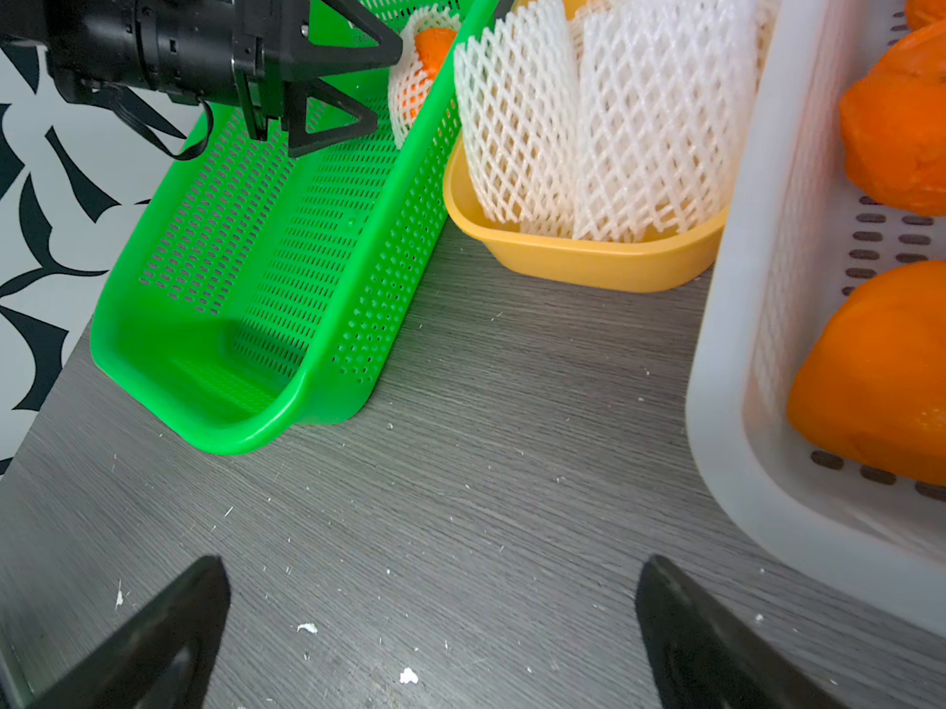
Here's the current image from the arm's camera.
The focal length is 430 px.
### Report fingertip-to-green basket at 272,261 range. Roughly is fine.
38 centimetres

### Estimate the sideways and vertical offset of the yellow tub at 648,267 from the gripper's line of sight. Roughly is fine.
right 10 centimetres, then up 2 centimetres

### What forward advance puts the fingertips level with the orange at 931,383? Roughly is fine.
5 centimetres

